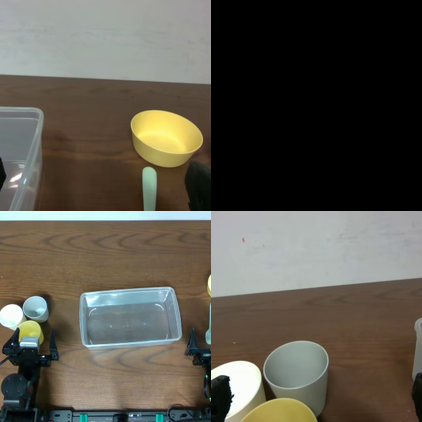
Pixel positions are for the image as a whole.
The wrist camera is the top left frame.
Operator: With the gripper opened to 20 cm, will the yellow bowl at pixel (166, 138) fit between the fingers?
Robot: Yes
